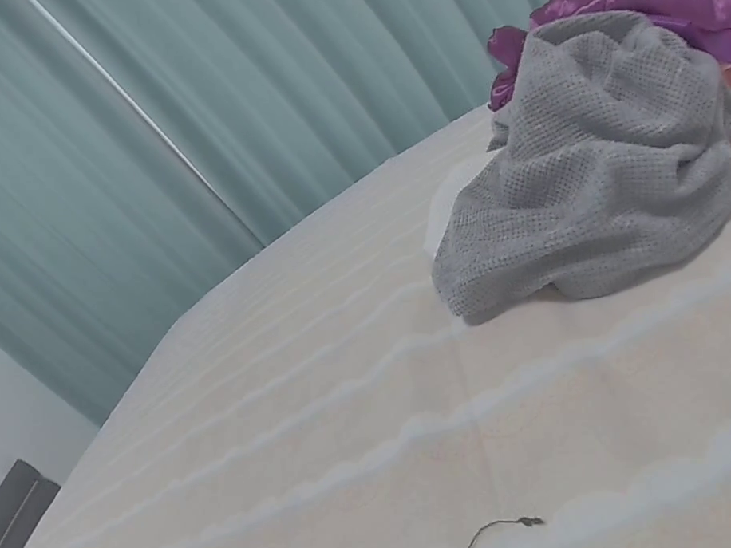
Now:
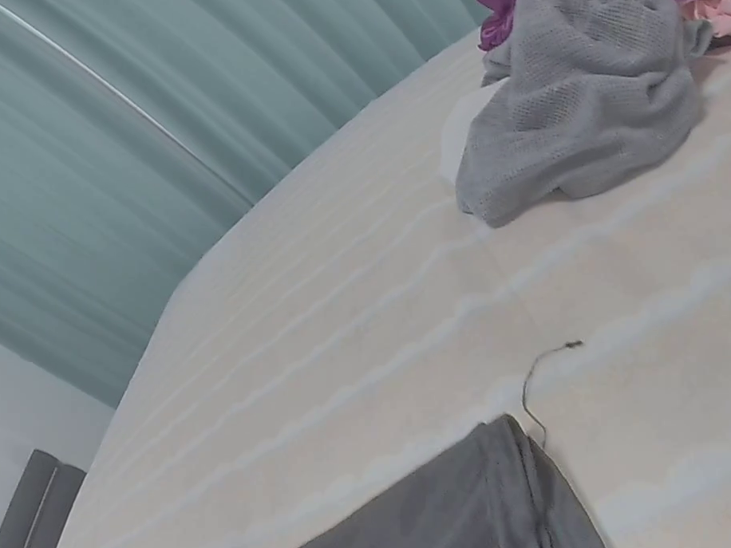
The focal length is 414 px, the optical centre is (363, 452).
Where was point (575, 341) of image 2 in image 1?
[535, 516]
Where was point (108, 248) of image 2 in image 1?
[117, 271]
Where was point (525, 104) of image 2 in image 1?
[520, 174]
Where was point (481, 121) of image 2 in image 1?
[470, 193]
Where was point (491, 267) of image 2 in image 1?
[455, 379]
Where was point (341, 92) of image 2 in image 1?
[362, 144]
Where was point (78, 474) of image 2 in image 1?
[50, 496]
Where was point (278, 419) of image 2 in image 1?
[204, 515]
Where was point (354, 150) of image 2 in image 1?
[359, 208]
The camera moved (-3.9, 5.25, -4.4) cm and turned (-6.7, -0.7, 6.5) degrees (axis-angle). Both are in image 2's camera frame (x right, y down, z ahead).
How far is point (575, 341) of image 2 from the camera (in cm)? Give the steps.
Same point in image 1: (535, 516)
Lens distortion: too large to triangulate
Estimated depth ≈ 18.4 cm
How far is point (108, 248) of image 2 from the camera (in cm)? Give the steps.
Same point in image 1: (117, 271)
Lens distortion: too large to triangulate
Estimated depth ≈ 150.3 cm
